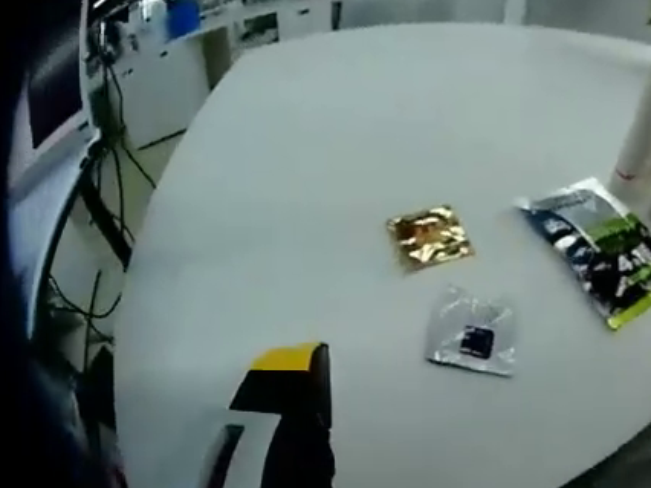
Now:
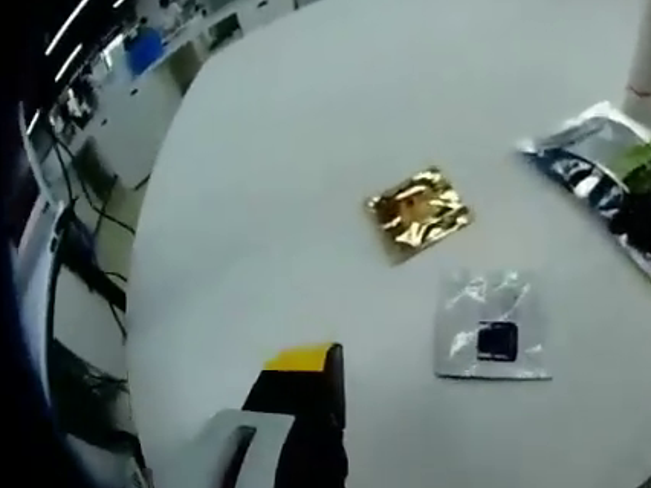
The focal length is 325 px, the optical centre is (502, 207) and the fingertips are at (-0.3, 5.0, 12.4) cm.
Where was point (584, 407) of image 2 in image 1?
[540, 404]
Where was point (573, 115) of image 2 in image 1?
[566, 185]
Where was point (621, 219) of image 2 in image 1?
[588, 272]
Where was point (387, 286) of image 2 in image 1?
[396, 288]
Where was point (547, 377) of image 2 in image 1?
[514, 375]
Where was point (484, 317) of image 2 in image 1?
[470, 323]
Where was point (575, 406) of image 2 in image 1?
[533, 401]
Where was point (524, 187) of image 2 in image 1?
[517, 234]
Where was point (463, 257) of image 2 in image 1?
[460, 278]
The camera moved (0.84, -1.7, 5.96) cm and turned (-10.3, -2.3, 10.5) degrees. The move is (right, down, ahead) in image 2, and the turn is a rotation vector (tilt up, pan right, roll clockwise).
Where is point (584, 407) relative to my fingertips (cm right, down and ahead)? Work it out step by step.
Same point in image 1: (540, 404)
Lens distortion: large, but it has little effect on this depth
With the camera's turn undone = (540, 404) rotated by (10.3, 2.3, -10.5) degrees = (577, 322)
Shift in y = 322 - 407 = -85 px
Pixels from centre = 322 - 207 = 115 px
Depth = (focal length * move down - pixels from centre * move ahead) / shift = (325 * (-1.7) - 115 * 5.96) / (-85) = (-552.5 - 685.4) / (-85) = -1237.9 / (-85) = 14.6 cm
Right of the camera ~ 4.4 cm
Down from the camera ~ 10.7 cm
Offset = (right, down, depth) - fingertips = (4.4, 10.7, 14.6) - (-0.3, 5.0, 12.4) = (4.7, 5.7, 2.2) cm
Between the fingers? no
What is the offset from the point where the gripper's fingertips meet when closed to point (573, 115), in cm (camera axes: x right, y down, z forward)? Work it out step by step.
Same point in image 1: (566, 185)
Lens distortion: small
With the camera's turn undone = (566, 185) rotated by (10.3, 2.3, -10.5) degrees = (571, 112)
Shift in y = 112 - 115 = -3 px, too small to triangulate
Depth by eye ~ 29.1 cm
Right of the camera ~ 6.7 cm
Down from the camera ~ -8.7 cm
Offset = (right, down, depth) - fingertips = (6.7, -8.7, 29.1) - (-0.3, 5.0, 12.4) = (7.0, -13.7, 16.7) cm
Between the fingers? no
